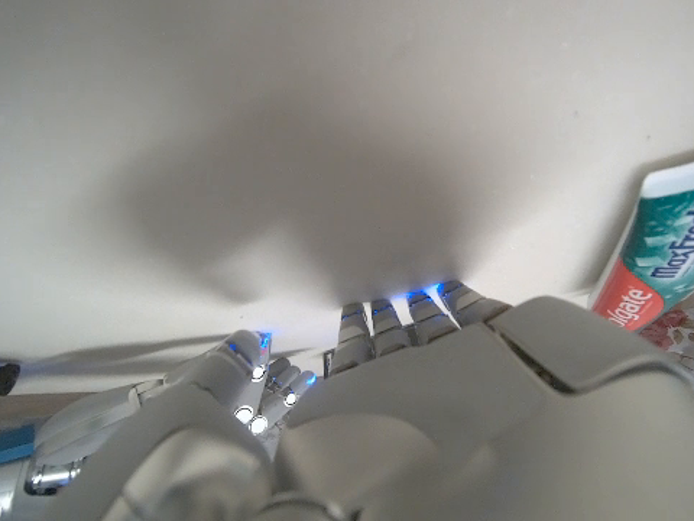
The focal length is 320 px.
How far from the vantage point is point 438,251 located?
133 millimetres

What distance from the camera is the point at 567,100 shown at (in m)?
0.067

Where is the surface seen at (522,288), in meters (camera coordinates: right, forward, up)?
(0.118, 0.204, -0.017)

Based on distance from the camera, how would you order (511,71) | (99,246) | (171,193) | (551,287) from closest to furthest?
(511,71) → (171,193) → (99,246) → (551,287)

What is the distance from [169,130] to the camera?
0.225ft

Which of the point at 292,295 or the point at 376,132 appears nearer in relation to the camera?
the point at 376,132

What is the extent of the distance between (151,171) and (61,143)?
0.047ft

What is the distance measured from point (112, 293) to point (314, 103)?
122 mm

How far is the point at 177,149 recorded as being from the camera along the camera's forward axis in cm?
7.3

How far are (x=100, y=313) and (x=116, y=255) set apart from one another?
0.067m

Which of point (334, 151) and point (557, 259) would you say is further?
point (557, 259)

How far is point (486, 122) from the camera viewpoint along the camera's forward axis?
0.071 meters

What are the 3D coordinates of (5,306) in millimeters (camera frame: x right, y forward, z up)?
(-133, 145, -17)

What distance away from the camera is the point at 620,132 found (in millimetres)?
78

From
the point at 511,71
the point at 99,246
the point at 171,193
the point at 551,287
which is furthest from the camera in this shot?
the point at 551,287

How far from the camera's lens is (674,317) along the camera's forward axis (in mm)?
462

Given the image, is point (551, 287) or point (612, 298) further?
point (551, 287)

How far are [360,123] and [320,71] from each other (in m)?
0.014

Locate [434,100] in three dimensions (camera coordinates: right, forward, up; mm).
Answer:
(18, 65, 30)

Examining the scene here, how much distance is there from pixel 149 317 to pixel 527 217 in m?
0.182

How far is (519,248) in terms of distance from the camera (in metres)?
0.141

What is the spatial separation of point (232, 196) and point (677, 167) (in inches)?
5.43

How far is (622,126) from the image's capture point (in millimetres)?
76
